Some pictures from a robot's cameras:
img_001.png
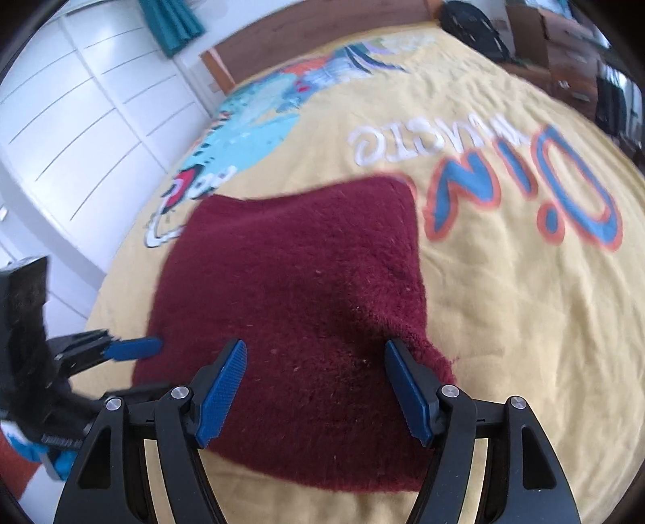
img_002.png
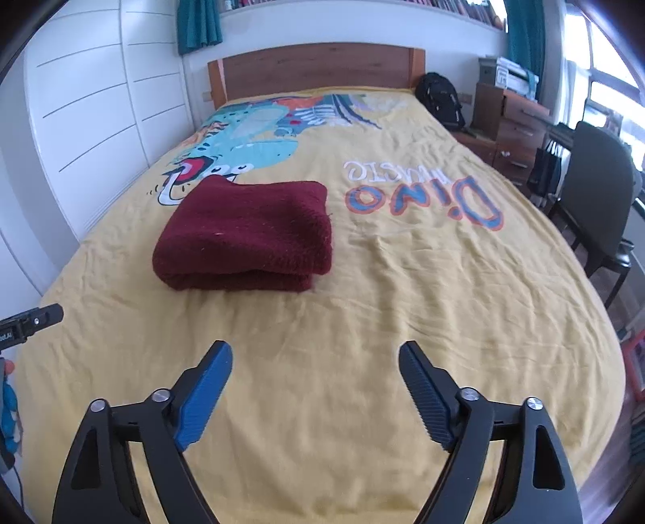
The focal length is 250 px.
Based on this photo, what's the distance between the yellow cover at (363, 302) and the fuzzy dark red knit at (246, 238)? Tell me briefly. I'd say 17.3 cm.
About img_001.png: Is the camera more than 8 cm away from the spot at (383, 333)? yes
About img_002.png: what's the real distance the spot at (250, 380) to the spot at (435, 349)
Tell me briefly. Looks like 21.6 cm.
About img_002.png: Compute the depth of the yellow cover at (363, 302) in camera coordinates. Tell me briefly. Approximately 31.6 cm.
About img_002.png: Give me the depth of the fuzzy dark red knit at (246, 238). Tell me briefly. 31.2 cm, roughly.
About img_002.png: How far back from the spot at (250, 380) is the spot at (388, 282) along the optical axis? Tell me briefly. Something like 8.0 cm.
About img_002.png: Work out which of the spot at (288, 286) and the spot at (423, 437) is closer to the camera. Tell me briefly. Looks like the spot at (423, 437).
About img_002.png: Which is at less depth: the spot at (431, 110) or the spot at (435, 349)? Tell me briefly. The spot at (435, 349) is closer to the camera.
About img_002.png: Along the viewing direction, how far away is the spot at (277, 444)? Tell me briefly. Around 20.4 cm.
